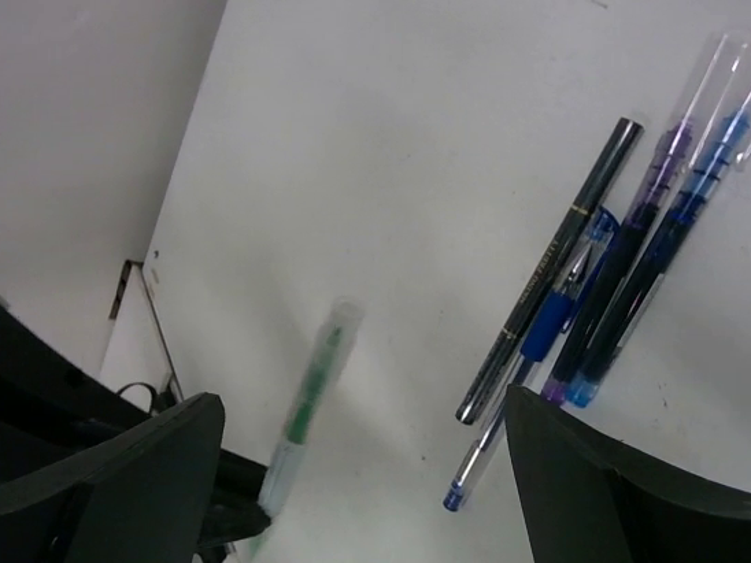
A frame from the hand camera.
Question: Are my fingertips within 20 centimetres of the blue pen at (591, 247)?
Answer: yes

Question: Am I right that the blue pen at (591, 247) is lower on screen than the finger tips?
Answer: no

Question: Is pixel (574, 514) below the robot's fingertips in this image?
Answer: yes

